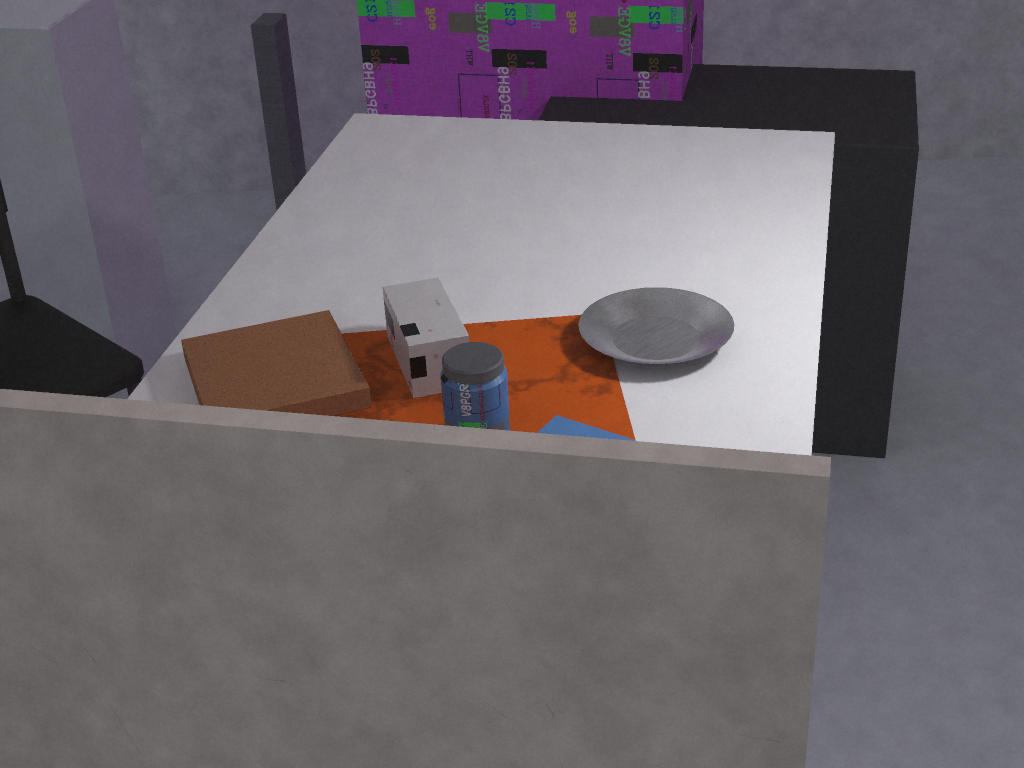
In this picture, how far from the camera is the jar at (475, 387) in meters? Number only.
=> 1.44
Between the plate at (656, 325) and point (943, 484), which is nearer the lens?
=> plate at (656, 325)
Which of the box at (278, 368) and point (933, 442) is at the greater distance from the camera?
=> point (933, 442)
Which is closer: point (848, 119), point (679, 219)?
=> point (679, 219)
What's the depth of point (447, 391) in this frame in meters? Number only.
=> 1.45
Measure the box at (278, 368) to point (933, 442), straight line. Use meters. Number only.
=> 1.87
